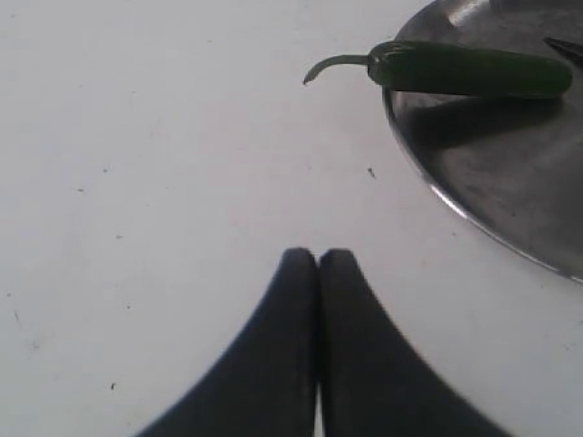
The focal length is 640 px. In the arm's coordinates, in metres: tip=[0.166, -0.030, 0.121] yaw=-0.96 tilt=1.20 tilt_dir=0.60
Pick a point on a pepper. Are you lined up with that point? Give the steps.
Pepper: pixel (468, 71)
Where the gripper would land if lowered vertically: below the picture
Offset right in the picture ≈ 0.082 m
Offset up in the picture ≈ 0.190 m
Picture right, in the arm's axes = (cos(yaw), sin(yaw)) = (cos(-0.96), sin(-0.96)) = (0.574, -0.819)
Picture up, in the arm's axes = (-sin(yaw), cos(yaw)) = (0.819, 0.574)
Move = offset right × picture right + offset up × picture up = 0.082 × (0.574, -0.819) + 0.190 × (0.819, 0.574) = (0.203, 0.042) m
Target = tip + move = (0.166, -0.030) + (0.203, 0.042) = (0.369, 0.012) m
Length of the move = √(0.203² + 0.042²) = 0.207 m
Lined up (within 0.02 m)? 0.207 ≥ 0.02, so no
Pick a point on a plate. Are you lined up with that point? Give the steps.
Plate: pixel (545, 192)
Where the gripper would land if lowered vertically: below the picture
Offset right in the picture ≈ 0.110 m
Offset up in the picture ≈ 0.129 m
Picture right, in the arm's axes = (cos(yaw), sin(yaw)) = (cos(-0.96), sin(-0.96)) = (0.574, -0.819)
Picture up, in the arm's axes = (-sin(yaw), cos(yaw)) = (0.819, 0.574)
Move = offset right × picture right + offset up × picture up = 0.110 × (0.574, -0.819) + 0.129 × (0.819, 0.574) = (0.169, -0.016) m
Target = tip + move = (0.166, -0.030) + (0.169, -0.016) = (0.335, -0.046) m
Length of the move = √(0.169² + (-0.016)²) = 0.170 m
Lined up (within 0.02 m)? 0.170 ≥ 0.02, so no
